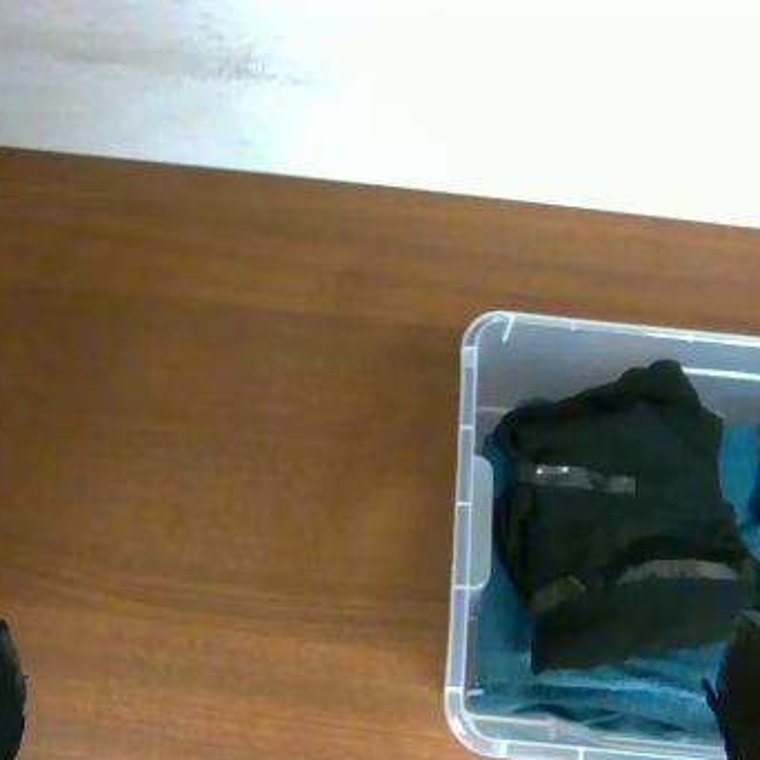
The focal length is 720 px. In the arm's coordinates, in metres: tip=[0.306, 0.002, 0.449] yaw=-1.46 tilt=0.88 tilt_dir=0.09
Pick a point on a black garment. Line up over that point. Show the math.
Black garment: pixel (630, 565)
Going straight down, the gripper lands at: (355, 713)
Offset right in the picture ≈ 0.164 m
Offset up in the picture ≈ 0.082 m
Picture right, in the arm's axes = (cos(yaw), sin(yaw)) = (cos(-1.46), sin(-1.46)) = (0.111, -0.994)
Picture up, in the arm's axes = (-sin(yaw), cos(yaw)) = (0.994, 0.111)
Move = offset right * picture right + offset up * picture up = 0.164 * (0.111, -0.994) + 0.082 * (0.994, 0.111) = (0.100, -0.154) m
Goal = tip + move = (0.306, 0.002) + (0.100, -0.154) = (0.406, -0.152) m
Length of the move = sqrt(0.100^2 + (-0.154)^2) = 0.184 m
Lined up before the move (within 0.02 m)? 0.184 >= 0.02, so no
